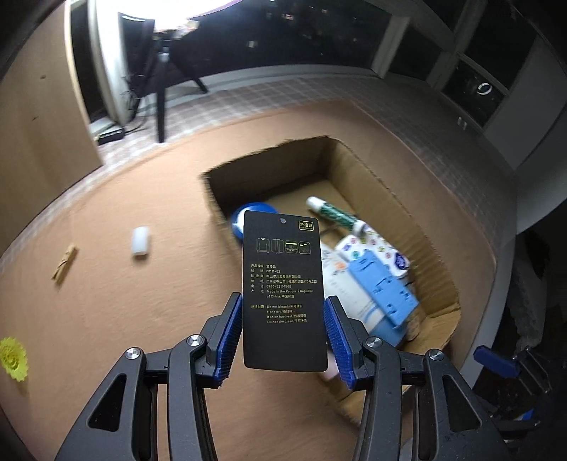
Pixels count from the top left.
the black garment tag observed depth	11.9cm.
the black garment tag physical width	4.7cm.
